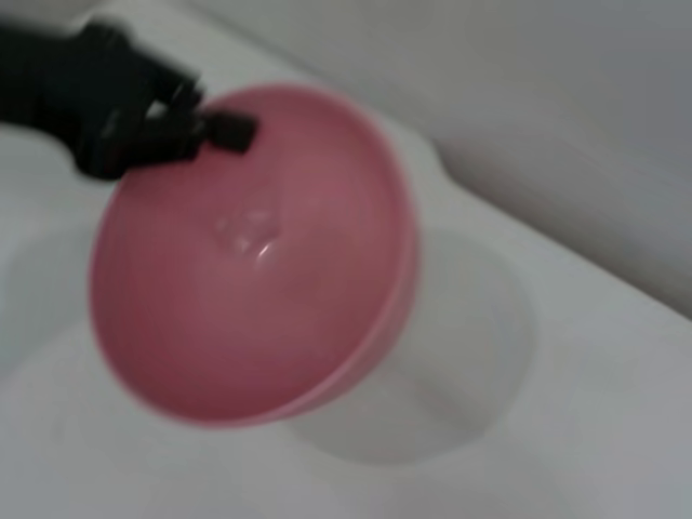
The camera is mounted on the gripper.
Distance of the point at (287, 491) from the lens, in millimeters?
About 335 mm
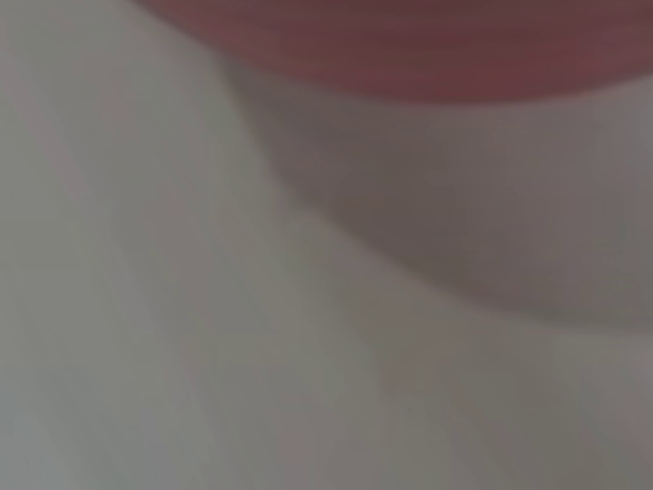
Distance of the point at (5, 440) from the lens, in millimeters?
About 219 mm
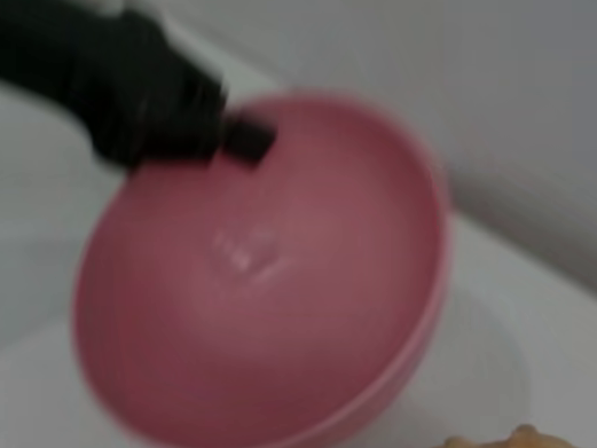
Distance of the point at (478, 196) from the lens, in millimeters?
About 454 mm
